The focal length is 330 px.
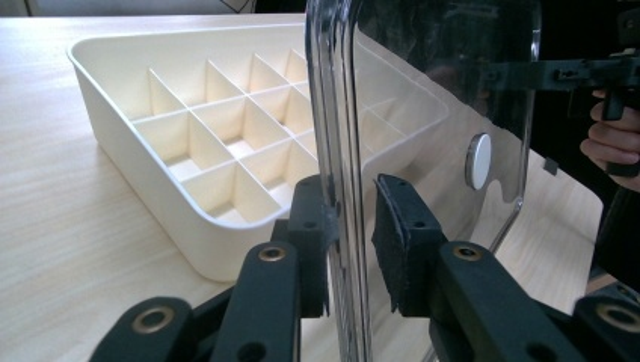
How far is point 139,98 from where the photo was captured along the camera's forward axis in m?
0.289

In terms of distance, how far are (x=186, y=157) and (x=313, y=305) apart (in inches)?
9.37

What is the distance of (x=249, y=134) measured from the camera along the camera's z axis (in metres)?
0.315

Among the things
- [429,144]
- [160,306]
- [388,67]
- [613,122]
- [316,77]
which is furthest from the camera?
[613,122]

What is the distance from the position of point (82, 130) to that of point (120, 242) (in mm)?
119

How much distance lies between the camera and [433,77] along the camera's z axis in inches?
7.25

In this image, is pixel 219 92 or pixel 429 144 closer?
pixel 429 144

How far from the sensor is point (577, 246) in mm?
389

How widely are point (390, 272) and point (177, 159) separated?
0.240 m

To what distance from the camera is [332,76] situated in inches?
3.05

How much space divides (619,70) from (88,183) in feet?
1.386

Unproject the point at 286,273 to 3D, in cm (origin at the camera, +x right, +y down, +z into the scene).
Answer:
(-0.7, 1.8, 6.4)

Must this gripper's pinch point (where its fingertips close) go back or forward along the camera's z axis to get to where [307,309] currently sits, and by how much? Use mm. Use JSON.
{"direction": "back", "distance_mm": 33}

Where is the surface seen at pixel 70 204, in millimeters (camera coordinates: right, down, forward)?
(-174, 16, 226)

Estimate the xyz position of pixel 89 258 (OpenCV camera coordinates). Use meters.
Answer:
(-0.147, 0.049, 0.207)

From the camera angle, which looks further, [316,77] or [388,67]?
[388,67]

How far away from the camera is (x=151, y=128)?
0.797ft

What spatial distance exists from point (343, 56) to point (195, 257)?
0.567 feet

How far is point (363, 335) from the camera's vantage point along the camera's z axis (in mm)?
96

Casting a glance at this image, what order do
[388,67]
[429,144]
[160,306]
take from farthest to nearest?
[429,144], [388,67], [160,306]

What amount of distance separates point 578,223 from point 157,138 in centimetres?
50.5

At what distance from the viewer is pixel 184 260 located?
226 mm

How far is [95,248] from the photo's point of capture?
0.212 metres

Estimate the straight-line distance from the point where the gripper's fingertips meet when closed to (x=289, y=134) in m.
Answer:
0.174

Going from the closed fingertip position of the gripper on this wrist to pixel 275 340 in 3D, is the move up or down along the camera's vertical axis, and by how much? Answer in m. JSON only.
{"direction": "down", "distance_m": 0.017}

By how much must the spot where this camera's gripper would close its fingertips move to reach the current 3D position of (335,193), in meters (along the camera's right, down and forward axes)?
(-0.006, -0.004, -0.029)

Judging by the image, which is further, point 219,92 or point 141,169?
point 219,92
